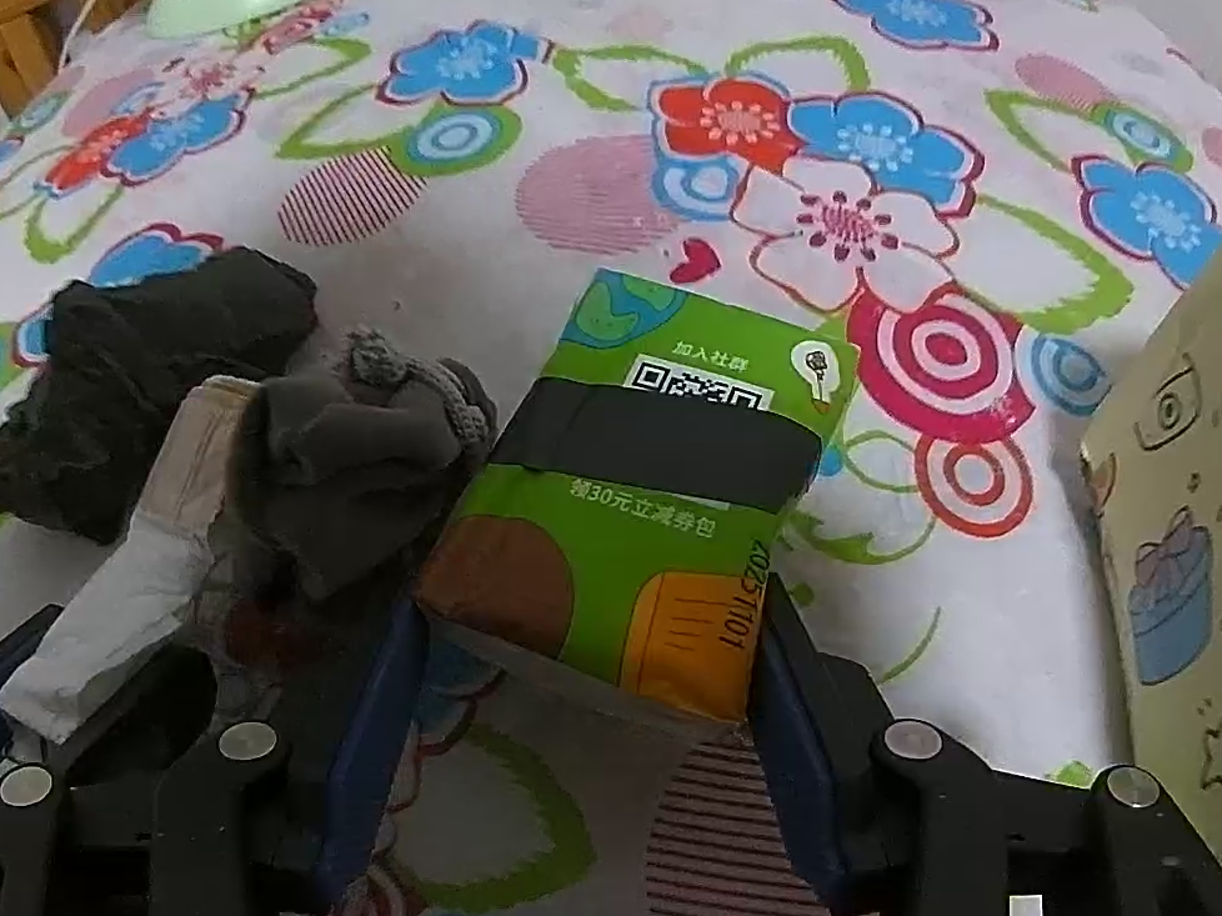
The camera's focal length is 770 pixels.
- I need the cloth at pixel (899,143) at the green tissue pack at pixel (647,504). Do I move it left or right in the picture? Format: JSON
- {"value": "left"}
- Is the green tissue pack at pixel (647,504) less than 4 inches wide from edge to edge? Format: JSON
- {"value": true}
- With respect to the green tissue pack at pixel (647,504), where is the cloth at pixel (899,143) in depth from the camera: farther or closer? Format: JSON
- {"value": "farther"}
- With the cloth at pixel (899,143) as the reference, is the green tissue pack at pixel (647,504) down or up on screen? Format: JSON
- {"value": "down"}
